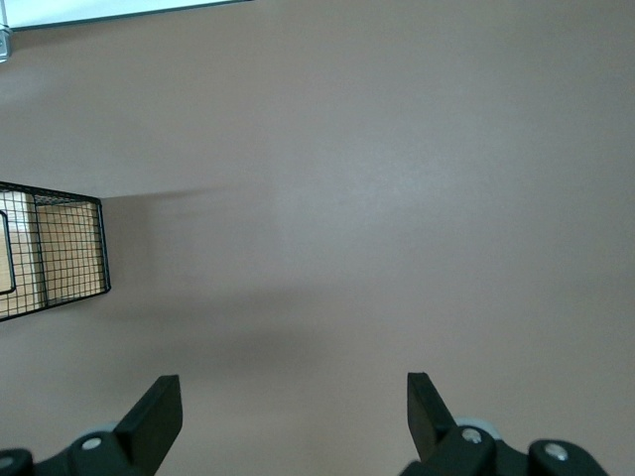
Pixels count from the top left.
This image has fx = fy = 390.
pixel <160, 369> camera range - 64.8 cm
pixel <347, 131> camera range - 62.9 cm
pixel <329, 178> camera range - 63.2 cm
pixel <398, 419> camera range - 63.8 cm
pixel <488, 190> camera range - 62.5 cm
